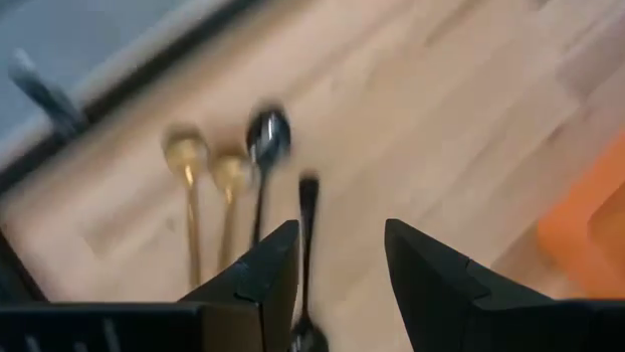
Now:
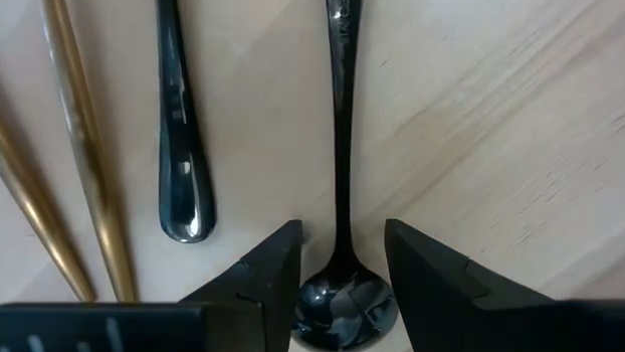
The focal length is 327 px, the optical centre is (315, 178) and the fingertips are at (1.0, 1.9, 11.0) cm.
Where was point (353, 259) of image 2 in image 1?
[309, 325]
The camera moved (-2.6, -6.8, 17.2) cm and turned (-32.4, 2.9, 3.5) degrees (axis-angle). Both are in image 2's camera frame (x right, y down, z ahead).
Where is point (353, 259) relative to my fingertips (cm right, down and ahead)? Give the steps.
In image 1: (309, 325)
Lens distortion: small
Without the rotation = (309, 325) rotated by (32.4, -2.9, -3.5) degrees = (296, 132)
Shift in y = 132 − 259 = -127 px
Pixels from centre = 132 − 178 = -46 px
Depth = (focal length × move down − pixels from centre × move ahead) / shift = (327 × (-6.8) − (-46) × 17.2) / (-127) = (-2223.6 − (-791.2)) / (-127) = -1432.4 / (-127) = 11.3 cm
Right of the camera = (x − centre x) × depth / focal length = (353 − 315) × 11.3 / 327 = 1.3 cm
Down from the camera = (y − centre y) × depth / focal length = (259 − 178) × 11.3 / 327 = 2.8 cm
From the fingertips = (right, down, depth) − fingertips = (1.3, 2.8, 11.3) − (1.0, 1.9, 11.0) = (0.3, 0.9, 0.3) cm
Between the fingers? yes
